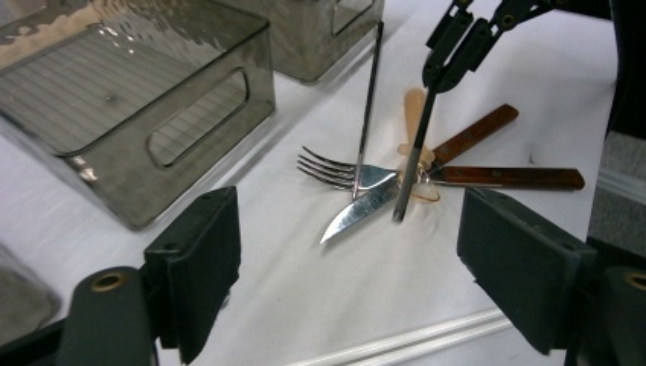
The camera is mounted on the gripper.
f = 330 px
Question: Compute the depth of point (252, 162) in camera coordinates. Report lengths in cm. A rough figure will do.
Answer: 25 centimeters

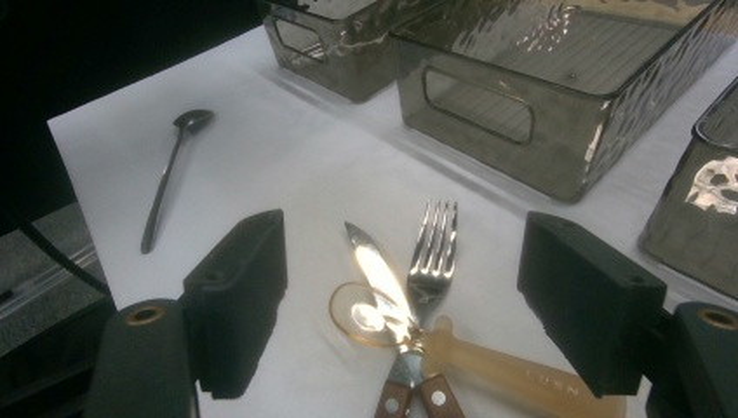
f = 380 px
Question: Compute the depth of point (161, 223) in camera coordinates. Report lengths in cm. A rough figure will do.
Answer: 29 centimeters

